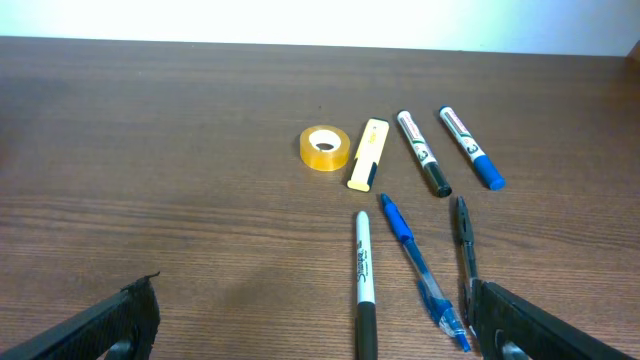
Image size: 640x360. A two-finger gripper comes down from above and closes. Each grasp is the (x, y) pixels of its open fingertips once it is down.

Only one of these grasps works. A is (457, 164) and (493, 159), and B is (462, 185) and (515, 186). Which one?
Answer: A

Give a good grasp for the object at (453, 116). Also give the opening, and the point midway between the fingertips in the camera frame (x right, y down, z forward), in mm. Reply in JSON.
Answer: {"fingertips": [[438, 140], [481, 141]], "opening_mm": 51, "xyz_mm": [167, -45, 377]}

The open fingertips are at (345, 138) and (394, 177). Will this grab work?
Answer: No

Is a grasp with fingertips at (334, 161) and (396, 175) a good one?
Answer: No

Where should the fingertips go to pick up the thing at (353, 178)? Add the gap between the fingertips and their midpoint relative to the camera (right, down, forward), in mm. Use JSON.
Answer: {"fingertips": [[354, 141], [389, 153]], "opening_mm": 43, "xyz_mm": [61, -35, 364]}

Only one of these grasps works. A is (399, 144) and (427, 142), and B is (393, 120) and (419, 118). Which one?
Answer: A

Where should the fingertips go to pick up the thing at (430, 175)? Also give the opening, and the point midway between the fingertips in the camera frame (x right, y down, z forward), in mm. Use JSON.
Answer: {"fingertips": [[402, 153], [433, 151]], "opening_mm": 36, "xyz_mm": [112, -30, 360]}

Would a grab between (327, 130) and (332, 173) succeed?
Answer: Yes

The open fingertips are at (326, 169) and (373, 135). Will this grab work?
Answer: No

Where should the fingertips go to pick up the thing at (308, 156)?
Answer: [[291, 148], [357, 152]]

